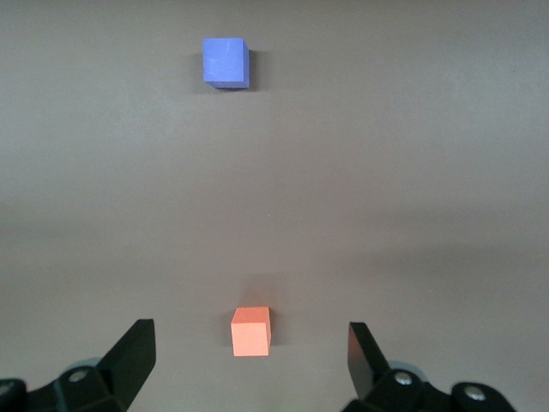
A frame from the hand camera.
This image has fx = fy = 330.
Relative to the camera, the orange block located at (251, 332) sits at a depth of 57.1 centimeters.
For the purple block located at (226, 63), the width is 7.3 centimeters.
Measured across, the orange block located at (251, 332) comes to 6.9 centimeters.
